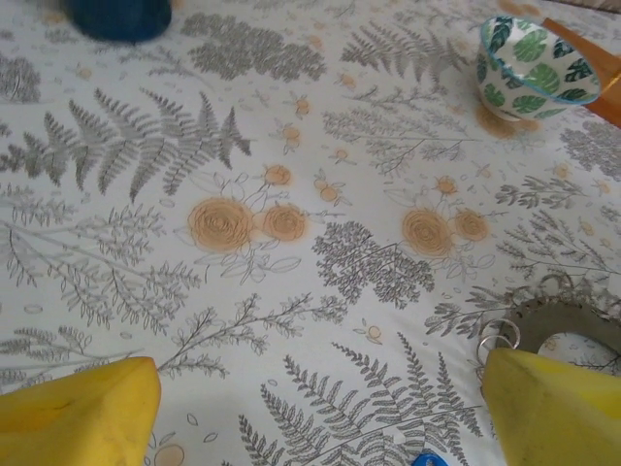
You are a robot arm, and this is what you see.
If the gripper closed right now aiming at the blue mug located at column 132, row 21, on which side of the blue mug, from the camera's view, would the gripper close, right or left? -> right
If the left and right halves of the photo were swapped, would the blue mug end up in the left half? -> no
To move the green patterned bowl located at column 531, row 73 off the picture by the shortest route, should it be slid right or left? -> right
